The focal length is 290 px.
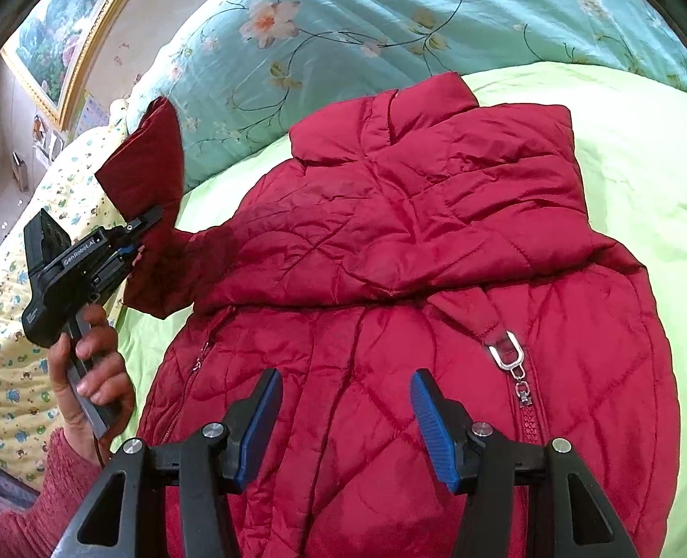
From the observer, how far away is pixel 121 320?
54.8 cm

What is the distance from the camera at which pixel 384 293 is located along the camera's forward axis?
20.8 cm

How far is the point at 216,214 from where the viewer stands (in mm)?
531

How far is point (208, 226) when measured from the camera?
52.6cm

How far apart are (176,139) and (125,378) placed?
22.0cm

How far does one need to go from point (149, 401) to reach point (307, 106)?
533 mm

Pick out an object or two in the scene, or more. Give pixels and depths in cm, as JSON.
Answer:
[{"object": "jacket", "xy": [408, 269], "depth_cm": 20.1}]

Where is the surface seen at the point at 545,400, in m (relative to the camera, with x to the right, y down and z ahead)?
(0.105, 0.061, 0.113)

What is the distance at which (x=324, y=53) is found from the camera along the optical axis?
0.371m

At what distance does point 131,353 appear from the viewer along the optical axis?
45.9cm

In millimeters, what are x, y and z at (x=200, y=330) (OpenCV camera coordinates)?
(-170, 59, 312)

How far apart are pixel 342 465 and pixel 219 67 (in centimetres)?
62.1

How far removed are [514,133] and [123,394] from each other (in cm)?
38.7

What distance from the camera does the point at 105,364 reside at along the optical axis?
0.176 m

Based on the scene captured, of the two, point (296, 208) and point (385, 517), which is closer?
point (385, 517)

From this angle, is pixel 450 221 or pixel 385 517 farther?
pixel 450 221

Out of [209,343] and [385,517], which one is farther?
[209,343]

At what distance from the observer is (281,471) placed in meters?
0.170
